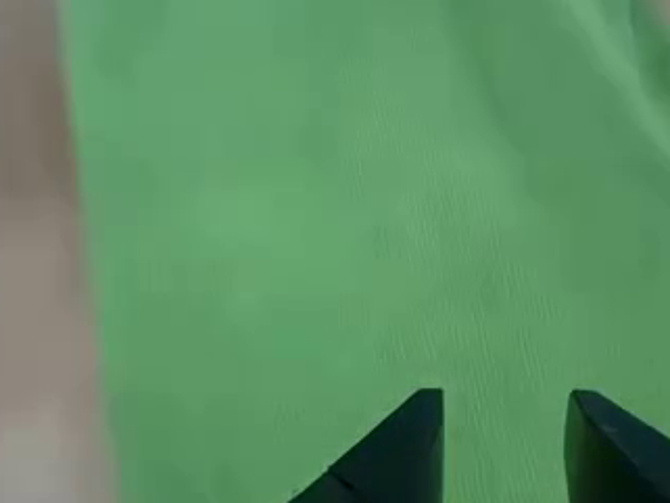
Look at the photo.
I want to know how far the surface at column 34, row 376 is from the camera. Use millimeters. Roughly is fine. Digits only.
=> 191
Farther one, the surface at column 347, row 5 or the surface at column 650, row 199?
=> surface at column 347, row 5
I want to know how far the surface at column 42, row 357 is from the camera. Use millimeters. Roughly is fine. Digits only.
=> 193
What distance separates the surface at column 111, row 368 from the camera (millimeters)? Roughly is fine. Digits only.
=> 189
I want to know how far the surface at column 172, row 255 is from the camera. Use millimeters. Roughly is fine. Digits only.
=> 202
In this picture, how far from the camera is the surface at column 664, row 295 (millimeters)? Roughly is fine. Digits only.
=> 182
How far is the surface at column 34, row 376 to the surface at column 347, row 5 (millimeters)? Roughly is fine. Digits only.
=> 150
